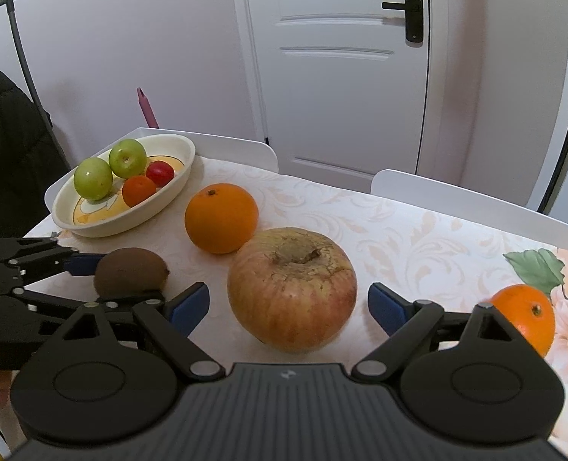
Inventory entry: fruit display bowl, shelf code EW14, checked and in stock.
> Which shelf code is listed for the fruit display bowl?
Shelf code EW14
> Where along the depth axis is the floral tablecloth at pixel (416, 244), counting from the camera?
216 mm
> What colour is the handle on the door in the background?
The door handle is black.
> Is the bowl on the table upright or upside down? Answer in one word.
Upright
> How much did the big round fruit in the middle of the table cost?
I can't tell what the fruit cost from a photo.
